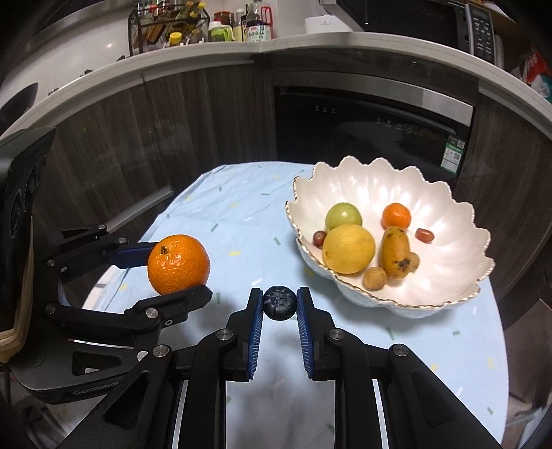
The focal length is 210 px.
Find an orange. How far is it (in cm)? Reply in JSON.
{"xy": [178, 264], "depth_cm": 12.2}
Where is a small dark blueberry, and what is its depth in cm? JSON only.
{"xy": [279, 303], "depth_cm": 11.4}
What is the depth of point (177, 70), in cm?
37.2
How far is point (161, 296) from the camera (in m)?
0.106
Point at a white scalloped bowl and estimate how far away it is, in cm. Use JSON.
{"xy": [455, 241], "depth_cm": 23.3}
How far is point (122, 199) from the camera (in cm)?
44.7
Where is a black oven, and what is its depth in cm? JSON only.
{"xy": [373, 127], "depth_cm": 45.1}
